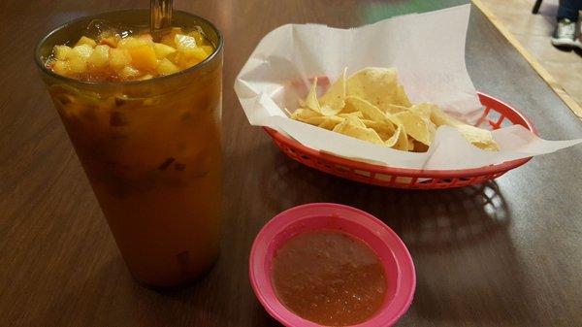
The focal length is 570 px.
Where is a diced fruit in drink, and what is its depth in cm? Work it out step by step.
Pixel: (129, 53)
Endpoints: (46, 61), (212, 48)
Size in the image = sqrt((212 - 46)^2 + (61 - 48)^2) = 167 px
Physical size ≈ 9.2 cm
Distance from the camera = focal length * physical size / size in the image = 570 * 9.2 / 167 = 31.4 cm
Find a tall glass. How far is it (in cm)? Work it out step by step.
Pixel: (149, 153)
Endpoints: (109, 14), (186, 279)
Size in the image = sqrt((186 - 109)^2 + (279 - 14)^2) = 276 px
Physical size ≈ 15.8 cm
Distance from the camera = focal length * physical size / size in the image = 570 * 15.8 / 276 = 32.6 cm
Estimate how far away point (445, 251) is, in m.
0.414
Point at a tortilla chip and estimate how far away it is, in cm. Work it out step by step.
Pixel: (377, 87)
Endpoints: (347, 79), (409, 101)
Size in the image = sqrt((409 - 347)^2 + (101 - 79)^2) = 66 px
Physical size ≈ 6.1 cm
Distance from the camera = focal length * physical size / size in the image = 570 * 6.1 / 66 = 52.7 cm
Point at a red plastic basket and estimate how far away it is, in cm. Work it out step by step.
Pixel: (410, 176)
Endpoints: (284, 152), (534, 131)
Size in the image = sqrt((534 - 284)^2 + (152 - 131)^2) = 251 px
Physical size ≈ 19.5 cm
Distance from the camera = focal length * physical size / size in the image = 570 * 19.5 / 251 = 44.3 cm
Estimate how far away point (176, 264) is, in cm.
36.8
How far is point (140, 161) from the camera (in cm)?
31.9
